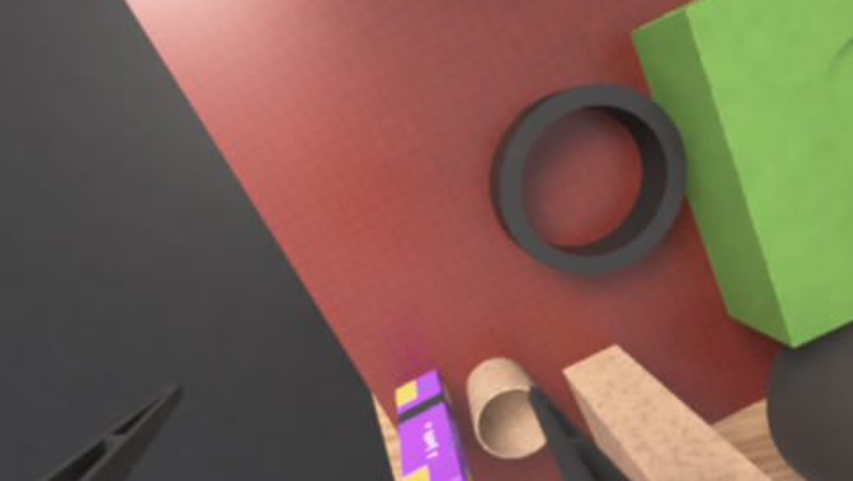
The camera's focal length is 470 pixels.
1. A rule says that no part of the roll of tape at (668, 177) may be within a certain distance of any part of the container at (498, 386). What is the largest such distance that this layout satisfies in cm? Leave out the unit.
6
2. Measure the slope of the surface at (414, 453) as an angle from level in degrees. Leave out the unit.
90
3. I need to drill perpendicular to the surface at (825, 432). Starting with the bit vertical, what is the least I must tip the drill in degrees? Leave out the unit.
89
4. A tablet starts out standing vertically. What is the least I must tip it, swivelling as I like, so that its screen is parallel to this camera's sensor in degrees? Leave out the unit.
76
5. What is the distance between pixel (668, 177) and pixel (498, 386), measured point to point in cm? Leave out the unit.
14
